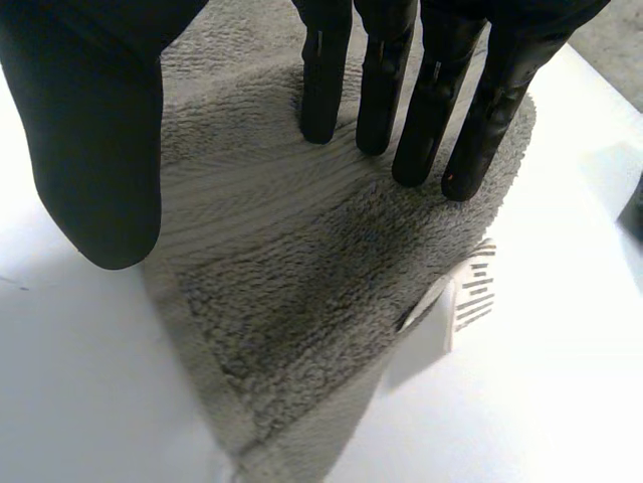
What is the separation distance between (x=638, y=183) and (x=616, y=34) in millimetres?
345

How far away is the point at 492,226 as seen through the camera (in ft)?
0.67

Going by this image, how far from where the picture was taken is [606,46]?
22.69 inches

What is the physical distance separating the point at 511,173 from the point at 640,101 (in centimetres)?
50.0

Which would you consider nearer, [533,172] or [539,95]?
[533,172]

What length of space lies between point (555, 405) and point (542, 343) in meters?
0.03

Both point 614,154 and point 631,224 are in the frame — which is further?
point 614,154

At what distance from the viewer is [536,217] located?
23.2cm

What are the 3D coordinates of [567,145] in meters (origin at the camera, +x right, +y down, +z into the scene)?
(0.206, -0.077, 0.325)

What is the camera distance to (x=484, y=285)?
0.591ft

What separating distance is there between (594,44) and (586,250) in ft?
1.70

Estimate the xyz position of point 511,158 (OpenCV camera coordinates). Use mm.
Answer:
(127, -52, 258)

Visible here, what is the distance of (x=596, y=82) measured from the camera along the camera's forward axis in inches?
21.35

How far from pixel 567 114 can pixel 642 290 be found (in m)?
0.20

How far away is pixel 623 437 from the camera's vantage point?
168mm

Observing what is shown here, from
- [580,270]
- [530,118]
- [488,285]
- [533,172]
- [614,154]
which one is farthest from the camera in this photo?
[614,154]

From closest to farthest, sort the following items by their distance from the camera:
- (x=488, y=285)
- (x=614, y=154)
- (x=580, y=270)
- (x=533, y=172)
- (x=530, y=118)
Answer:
1. (x=488, y=285)
2. (x=580, y=270)
3. (x=533, y=172)
4. (x=530, y=118)
5. (x=614, y=154)

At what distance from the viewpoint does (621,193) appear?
32.2 cm

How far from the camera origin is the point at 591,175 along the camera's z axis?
312mm

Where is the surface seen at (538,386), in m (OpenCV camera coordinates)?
(0.092, 0.062, 0.164)

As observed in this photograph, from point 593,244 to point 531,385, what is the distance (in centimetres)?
13.4

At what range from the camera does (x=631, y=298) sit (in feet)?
0.76

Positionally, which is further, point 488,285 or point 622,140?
point 622,140
